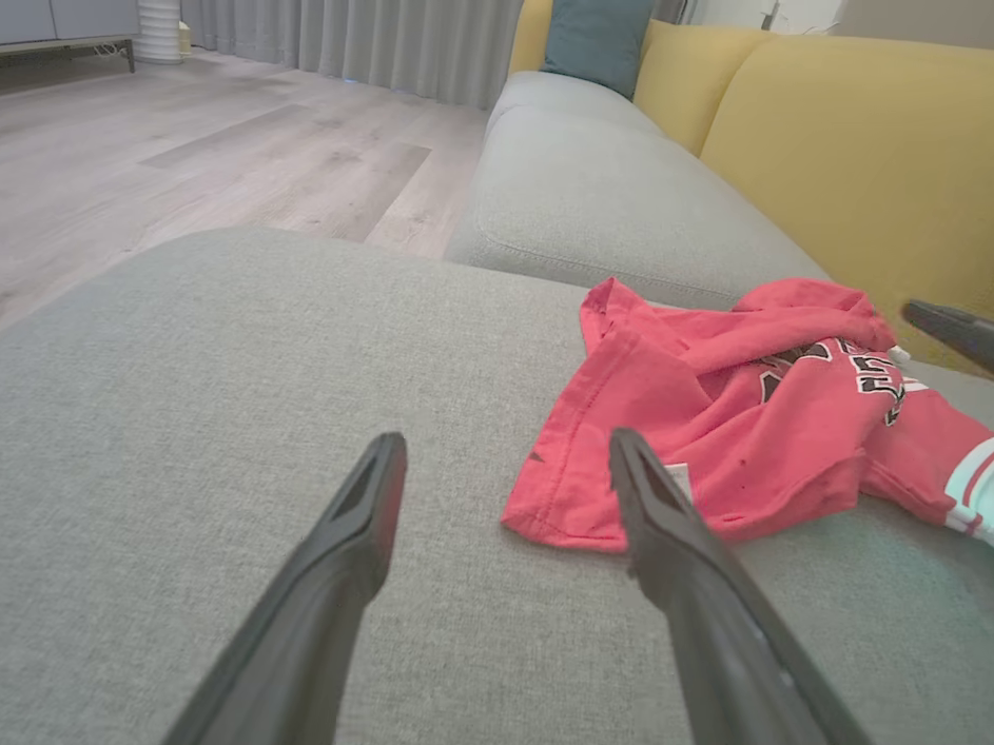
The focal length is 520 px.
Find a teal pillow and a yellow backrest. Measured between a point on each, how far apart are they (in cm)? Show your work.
Teal pillow: pixel (595, 43), depth ≈ 230.5 cm
Yellow backrest: pixel (936, 157), depth ≈ 65.5 cm
Gap in the image plane ≈ 132.1 cm
Depth gap = 230.5 − 65.5 = 165.0 cm
Distance = √(gap in the image plane² + depth gap²) = √(132.1² + 165.0²) = 211.4 cm
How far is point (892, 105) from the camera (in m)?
0.758
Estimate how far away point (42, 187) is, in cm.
121.7
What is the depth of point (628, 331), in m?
0.278
